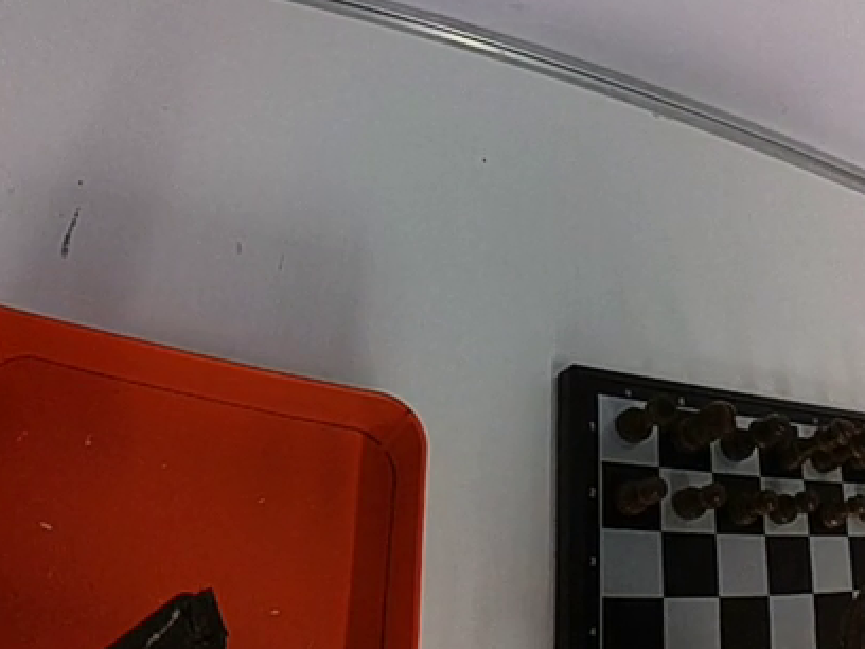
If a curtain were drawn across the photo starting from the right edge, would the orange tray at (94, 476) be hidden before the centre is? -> no
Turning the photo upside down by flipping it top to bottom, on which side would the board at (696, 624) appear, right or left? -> right
